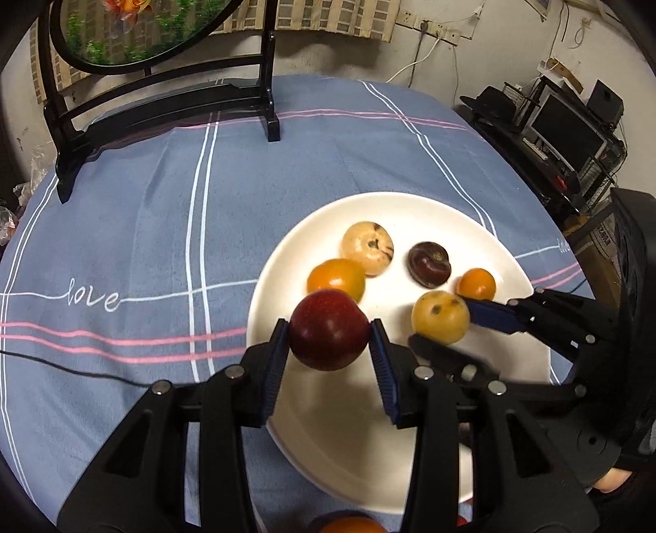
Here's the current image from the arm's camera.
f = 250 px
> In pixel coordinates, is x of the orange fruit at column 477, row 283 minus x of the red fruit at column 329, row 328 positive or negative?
Positive.
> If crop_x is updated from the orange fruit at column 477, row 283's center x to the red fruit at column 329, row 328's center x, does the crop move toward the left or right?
Left.
